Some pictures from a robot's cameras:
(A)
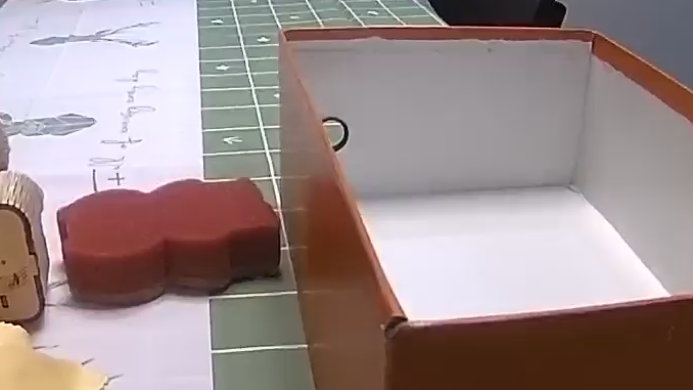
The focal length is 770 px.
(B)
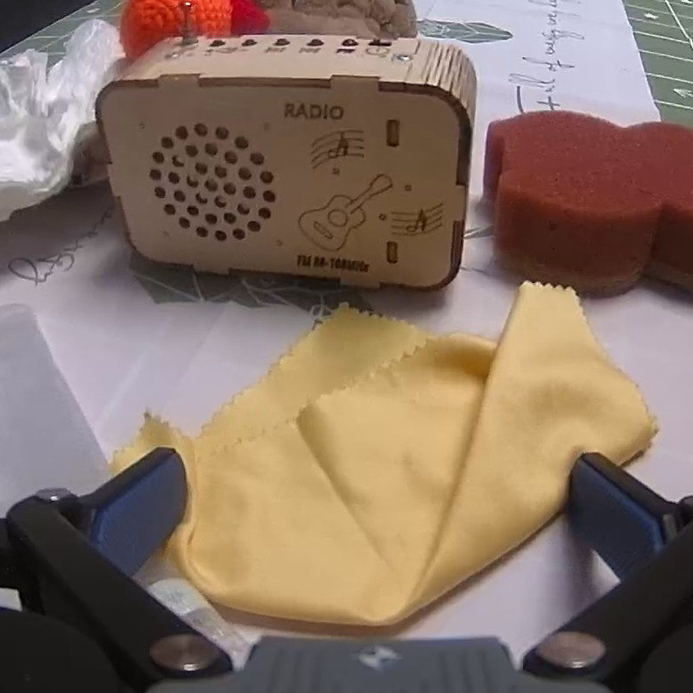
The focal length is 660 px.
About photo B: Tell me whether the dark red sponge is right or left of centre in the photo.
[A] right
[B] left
[A] right
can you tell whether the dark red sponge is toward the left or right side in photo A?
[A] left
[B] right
[A] left
